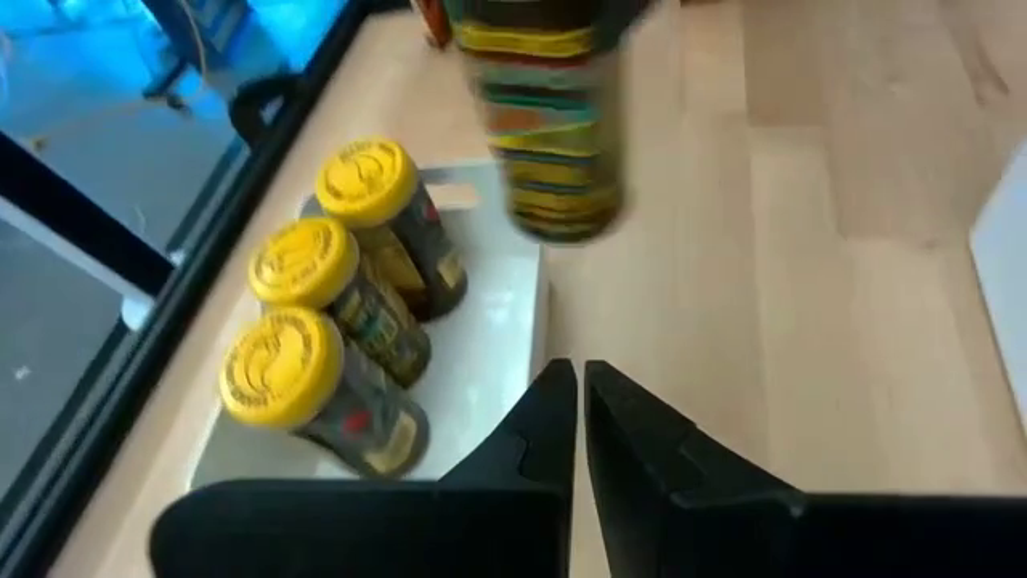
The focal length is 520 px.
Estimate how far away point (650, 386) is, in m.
0.280
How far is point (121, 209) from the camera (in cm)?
200.4
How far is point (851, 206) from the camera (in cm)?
31.4
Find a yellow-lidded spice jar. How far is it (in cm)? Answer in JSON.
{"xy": [312, 273], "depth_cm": 22.1}
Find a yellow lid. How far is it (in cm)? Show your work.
Pixel: (283, 362)
Endpoints: (263, 425), (301, 309)
Apparent size = √((301 − 263)² + (425 − 309)²) = 122 px
Actual size ≈ 4.6 cm
Distance = focal length × actual size / apparent size = 520 × 4.6 / 122 = 19.6 cm
